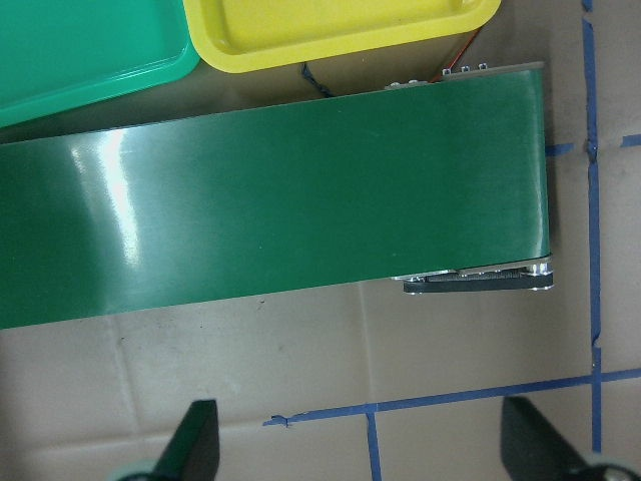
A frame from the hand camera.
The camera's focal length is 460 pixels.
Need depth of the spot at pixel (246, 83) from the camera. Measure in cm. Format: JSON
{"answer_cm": 42.2}
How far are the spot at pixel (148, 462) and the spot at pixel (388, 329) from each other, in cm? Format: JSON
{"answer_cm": 29.4}
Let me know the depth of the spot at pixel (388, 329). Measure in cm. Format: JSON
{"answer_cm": 46.9}
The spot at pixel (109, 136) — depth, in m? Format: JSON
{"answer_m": 0.358}
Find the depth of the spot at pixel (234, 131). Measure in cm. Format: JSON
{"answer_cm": 35.9}
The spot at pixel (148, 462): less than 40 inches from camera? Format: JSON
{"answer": true}
